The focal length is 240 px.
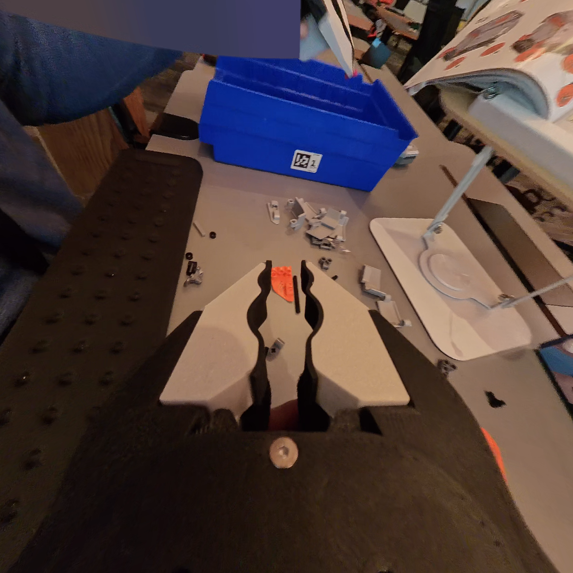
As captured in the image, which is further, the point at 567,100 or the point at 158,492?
the point at 567,100

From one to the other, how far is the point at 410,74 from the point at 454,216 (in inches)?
100.84

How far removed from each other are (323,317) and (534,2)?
371 millimetres

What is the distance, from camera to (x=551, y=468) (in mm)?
227

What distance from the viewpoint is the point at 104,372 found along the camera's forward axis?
0.17m

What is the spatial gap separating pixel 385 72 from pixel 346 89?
909 mm

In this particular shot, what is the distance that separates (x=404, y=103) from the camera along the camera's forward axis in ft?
2.78

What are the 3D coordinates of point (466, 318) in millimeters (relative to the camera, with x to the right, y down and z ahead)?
(226, 40, 303)

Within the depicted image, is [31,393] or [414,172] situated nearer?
[31,393]

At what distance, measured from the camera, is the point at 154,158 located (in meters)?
0.30

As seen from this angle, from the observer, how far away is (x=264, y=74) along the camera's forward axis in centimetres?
42.2

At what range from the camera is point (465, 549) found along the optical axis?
3.8 centimetres

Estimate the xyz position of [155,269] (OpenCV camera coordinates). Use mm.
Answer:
(-119, -15, 218)

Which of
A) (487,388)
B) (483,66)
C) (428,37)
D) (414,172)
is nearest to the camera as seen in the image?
(483,66)

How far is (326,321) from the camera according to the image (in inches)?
3.49

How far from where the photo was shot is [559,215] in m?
2.54
